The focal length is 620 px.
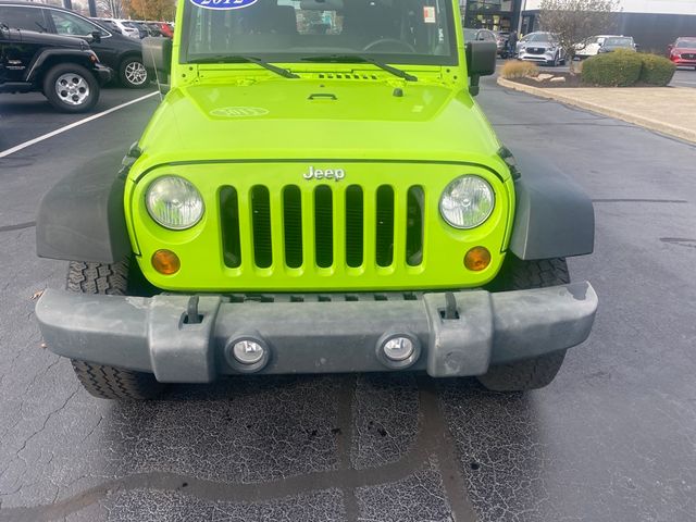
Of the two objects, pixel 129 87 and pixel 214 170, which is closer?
pixel 214 170

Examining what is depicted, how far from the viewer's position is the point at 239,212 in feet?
7.30

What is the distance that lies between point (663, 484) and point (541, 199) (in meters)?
1.26

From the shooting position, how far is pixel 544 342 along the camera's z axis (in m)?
2.29

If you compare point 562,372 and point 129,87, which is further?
point 129,87

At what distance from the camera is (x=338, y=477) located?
251 cm

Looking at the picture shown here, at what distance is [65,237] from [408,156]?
1.30 metres

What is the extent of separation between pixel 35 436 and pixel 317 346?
148cm

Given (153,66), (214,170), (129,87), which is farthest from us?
(129,87)

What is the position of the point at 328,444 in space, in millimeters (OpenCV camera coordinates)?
(-84, 807, 2709)

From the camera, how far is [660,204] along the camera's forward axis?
20.9 ft

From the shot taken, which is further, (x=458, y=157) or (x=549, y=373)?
(x=549, y=373)

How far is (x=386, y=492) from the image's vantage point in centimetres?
244

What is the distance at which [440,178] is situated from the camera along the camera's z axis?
227cm

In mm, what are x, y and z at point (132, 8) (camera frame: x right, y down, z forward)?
(-15739, -18435, 44844)

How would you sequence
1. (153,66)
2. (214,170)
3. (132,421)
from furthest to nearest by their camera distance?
(153,66)
(132,421)
(214,170)

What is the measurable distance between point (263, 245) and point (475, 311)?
0.84 meters

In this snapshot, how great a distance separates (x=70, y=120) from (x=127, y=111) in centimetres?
125

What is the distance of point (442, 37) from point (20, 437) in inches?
118

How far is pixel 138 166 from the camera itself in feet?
7.52

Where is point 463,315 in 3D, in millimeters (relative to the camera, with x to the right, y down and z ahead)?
(415, 197, 2205)

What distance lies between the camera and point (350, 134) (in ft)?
7.82

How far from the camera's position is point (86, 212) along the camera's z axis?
2273 mm
